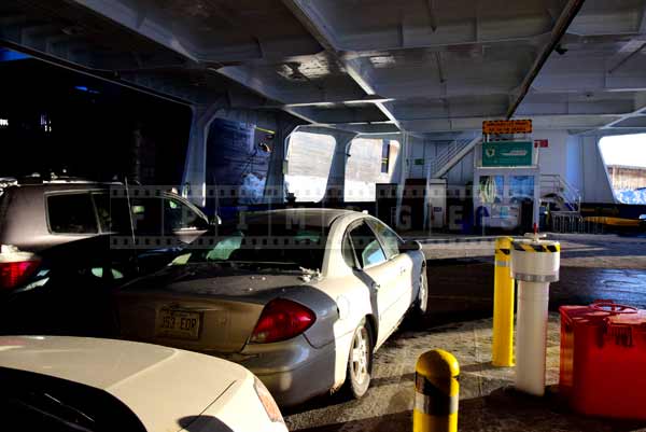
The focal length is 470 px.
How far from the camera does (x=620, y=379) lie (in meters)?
3.25

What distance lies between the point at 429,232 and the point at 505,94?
21.9ft

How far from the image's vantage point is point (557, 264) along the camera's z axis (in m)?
3.57

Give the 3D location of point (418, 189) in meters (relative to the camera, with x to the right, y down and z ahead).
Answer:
(4.52, -1.28, 22.19)

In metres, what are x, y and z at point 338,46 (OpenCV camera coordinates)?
(0.37, -3.97, 10.98)

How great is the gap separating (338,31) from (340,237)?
8.27 metres

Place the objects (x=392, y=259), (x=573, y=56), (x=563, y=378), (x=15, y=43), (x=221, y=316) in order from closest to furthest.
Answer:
(x=221, y=316), (x=563, y=378), (x=392, y=259), (x=15, y=43), (x=573, y=56)

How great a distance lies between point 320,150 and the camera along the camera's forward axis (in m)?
29.9

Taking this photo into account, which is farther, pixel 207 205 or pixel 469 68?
pixel 207 205

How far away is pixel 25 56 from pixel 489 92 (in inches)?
523

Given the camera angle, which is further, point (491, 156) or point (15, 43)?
point (491, 156)

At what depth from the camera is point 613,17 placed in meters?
9.66

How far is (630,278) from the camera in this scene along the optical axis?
367 inches

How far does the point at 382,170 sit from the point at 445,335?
28400 mm

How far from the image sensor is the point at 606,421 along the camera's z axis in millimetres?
3281

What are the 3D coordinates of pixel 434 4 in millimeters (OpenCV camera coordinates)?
(2277, -4312, 9562)

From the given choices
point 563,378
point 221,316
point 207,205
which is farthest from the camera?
point 207,205

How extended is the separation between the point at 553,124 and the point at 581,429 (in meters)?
23.3

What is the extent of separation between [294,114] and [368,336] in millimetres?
17035

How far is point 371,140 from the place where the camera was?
113 ft

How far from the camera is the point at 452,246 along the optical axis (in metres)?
14.8

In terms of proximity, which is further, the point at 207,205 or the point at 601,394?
the point at 207,205

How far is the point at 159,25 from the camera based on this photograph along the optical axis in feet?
35.0
